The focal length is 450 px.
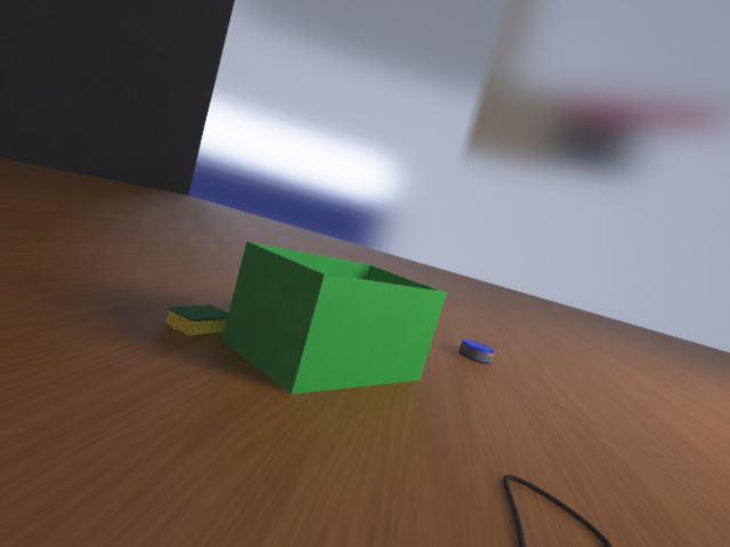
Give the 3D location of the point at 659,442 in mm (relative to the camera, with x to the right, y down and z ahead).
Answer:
(568, 326, 861)

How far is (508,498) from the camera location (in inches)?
19.34

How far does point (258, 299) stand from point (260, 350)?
0.078 m

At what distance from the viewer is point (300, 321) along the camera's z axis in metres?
0.611

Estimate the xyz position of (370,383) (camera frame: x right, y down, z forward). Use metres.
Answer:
(0.008, 0.178, 0.723)

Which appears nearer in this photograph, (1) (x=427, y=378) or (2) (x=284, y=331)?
(2) (x=284, y=331)

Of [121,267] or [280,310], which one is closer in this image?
[280,310]

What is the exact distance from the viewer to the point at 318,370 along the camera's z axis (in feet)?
2.072

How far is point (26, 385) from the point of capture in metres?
0.449

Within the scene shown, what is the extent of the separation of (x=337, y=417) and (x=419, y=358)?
268 mm

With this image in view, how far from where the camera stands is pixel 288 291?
0.637 meters

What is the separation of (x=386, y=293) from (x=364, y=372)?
0.130 metres

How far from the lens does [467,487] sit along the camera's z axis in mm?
494

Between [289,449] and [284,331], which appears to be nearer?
[289,449]

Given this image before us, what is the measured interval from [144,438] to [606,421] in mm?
861

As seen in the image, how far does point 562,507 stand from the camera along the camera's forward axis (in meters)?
0.504

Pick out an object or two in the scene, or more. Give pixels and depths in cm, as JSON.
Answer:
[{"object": "can", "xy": [476, 351], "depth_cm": 109.4}, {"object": "sponge", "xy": [196, 319], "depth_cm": 71.6}]

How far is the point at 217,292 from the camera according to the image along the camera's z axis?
1057 millimetres
